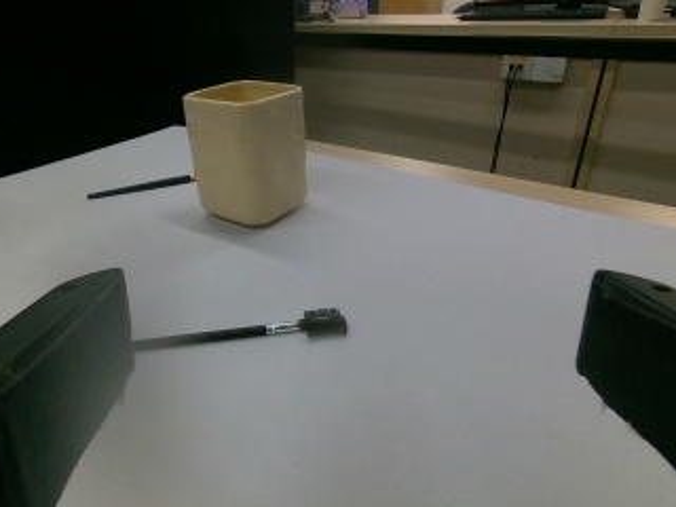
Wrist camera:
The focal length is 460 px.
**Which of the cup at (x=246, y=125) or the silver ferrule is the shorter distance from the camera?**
The silver ferrule.

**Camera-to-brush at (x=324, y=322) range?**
28.6 cm.

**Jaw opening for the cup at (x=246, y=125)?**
9.7 cm.

